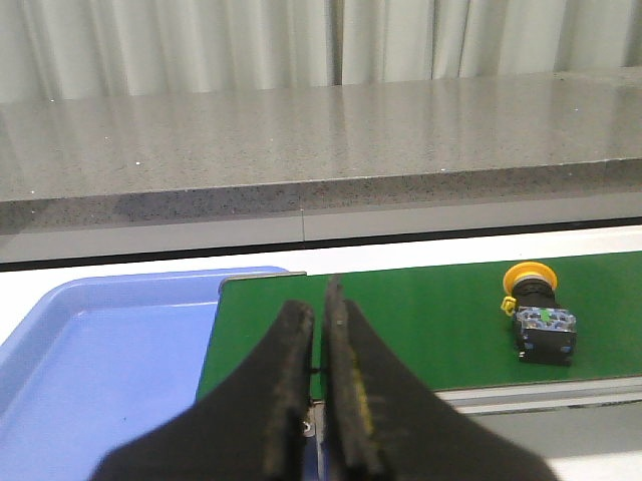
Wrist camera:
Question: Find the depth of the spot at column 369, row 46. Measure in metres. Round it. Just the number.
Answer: 1.11

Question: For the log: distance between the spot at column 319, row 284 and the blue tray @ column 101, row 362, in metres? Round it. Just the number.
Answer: 0.22

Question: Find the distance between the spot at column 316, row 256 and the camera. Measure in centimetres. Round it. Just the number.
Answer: 62

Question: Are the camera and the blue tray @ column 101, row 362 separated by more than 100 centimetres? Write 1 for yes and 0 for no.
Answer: 0

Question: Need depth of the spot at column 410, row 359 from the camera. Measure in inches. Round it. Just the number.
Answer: 14

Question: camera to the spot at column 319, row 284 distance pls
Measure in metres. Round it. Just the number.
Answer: 0.43

